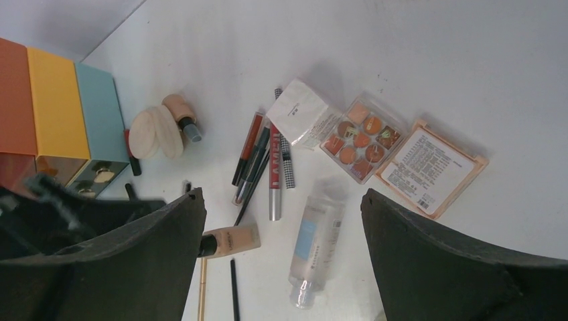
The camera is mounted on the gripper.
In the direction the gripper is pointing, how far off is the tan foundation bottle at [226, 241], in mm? 53 millimeters
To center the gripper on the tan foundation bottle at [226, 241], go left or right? Left
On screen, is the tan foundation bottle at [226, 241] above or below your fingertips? Below
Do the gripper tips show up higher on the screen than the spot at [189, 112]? No
